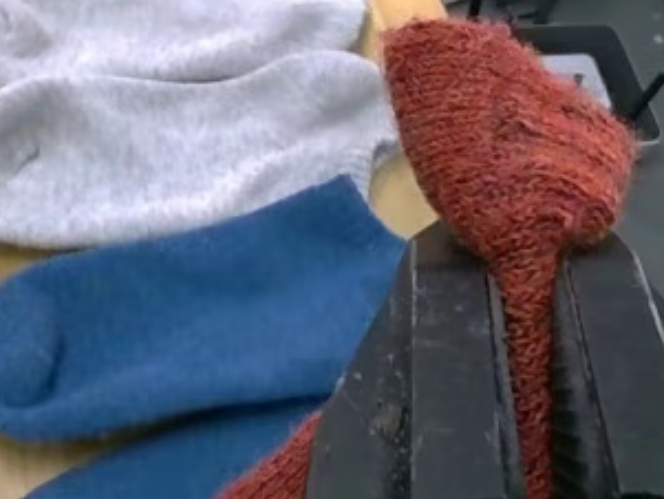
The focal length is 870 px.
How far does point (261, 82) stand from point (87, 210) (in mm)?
95

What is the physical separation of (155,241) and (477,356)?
0.269m

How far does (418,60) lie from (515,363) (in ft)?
0.119

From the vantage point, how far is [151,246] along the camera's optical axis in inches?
12.73

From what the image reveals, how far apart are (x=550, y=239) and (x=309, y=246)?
0.256 meters

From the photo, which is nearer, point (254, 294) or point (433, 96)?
point (433, 96)

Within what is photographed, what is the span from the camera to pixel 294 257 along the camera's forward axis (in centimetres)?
33.0

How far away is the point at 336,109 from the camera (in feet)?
1.253

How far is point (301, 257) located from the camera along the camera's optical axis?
13.02 inches

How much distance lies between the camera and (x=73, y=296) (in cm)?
31.8

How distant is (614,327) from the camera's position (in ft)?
0.228

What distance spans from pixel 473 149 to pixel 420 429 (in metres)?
0.031

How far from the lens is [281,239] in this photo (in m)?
0.330

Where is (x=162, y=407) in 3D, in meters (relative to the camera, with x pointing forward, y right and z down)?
(0.298, -0.054, 0.050)

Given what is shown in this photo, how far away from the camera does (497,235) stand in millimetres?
77

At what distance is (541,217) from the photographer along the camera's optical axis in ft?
0.254

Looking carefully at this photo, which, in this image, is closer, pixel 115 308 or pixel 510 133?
pixel 510 133

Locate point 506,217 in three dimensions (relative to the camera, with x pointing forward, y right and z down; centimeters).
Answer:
(7.8, 1.6, -0.3)

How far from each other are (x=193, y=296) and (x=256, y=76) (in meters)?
0.117

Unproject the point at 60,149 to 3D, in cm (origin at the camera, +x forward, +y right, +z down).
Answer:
(36.0, -10.8, -4.1)
